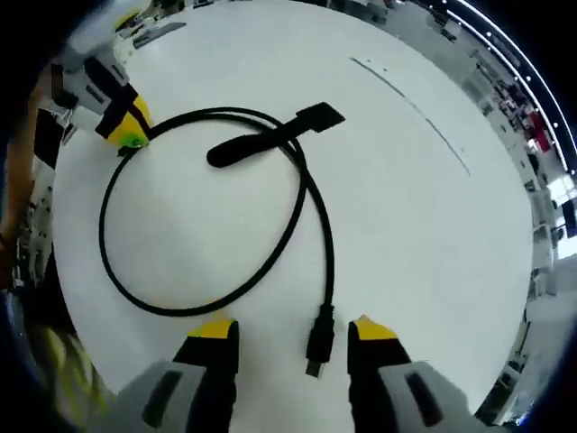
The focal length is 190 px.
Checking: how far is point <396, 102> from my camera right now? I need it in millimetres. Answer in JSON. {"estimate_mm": 197}
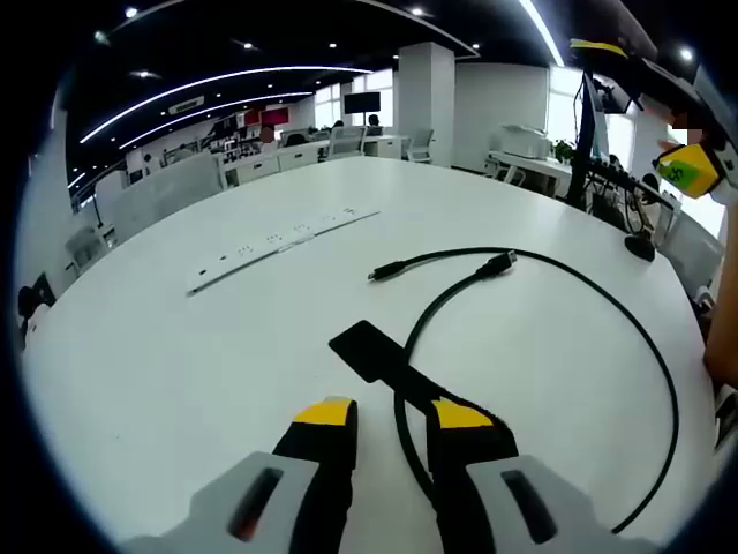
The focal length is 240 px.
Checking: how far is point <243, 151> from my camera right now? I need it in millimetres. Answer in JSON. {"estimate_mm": 3495}
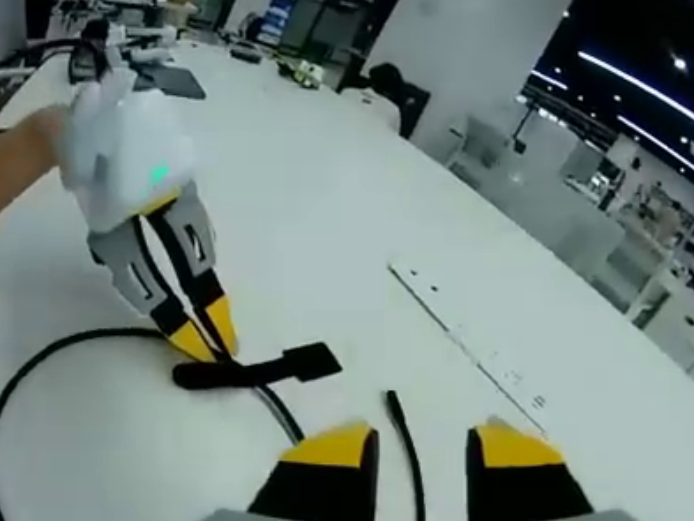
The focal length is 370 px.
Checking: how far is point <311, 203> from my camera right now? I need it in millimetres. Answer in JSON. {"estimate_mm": 555}
